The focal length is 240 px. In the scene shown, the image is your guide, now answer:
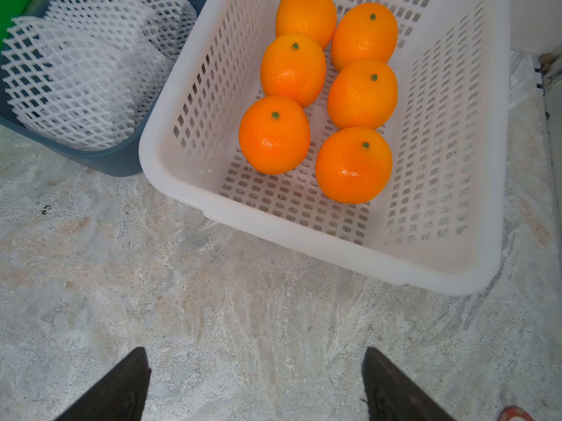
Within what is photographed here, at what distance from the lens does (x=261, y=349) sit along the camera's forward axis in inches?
9.16

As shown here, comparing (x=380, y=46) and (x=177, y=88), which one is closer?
(x=177, y=88)

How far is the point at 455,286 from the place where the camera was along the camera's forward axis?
17.6cm

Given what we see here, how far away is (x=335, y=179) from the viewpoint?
249mm

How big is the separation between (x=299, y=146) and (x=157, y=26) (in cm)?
17.4

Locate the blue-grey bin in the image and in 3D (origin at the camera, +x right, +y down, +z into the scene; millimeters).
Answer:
(100,162), at (-177, -43, 213)

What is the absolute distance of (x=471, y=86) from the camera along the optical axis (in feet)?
0.837

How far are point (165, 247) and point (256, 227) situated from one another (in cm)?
13.9

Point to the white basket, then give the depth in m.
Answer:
(326, 247), 0.168 m

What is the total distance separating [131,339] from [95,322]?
0.131 ft

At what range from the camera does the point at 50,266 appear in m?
0.218

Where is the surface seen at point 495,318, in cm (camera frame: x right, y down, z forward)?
(23.3, 11.2, 28.8)

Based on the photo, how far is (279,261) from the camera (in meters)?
0.263

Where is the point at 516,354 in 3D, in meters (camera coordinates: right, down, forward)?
(0.248, 0.144, 0.280)

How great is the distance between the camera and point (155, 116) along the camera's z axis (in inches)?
6.69

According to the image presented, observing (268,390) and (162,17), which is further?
(162,17)

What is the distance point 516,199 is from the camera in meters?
0.342

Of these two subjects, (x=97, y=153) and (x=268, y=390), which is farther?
(x=268, y=390)

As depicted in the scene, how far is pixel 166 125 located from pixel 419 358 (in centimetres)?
31.8
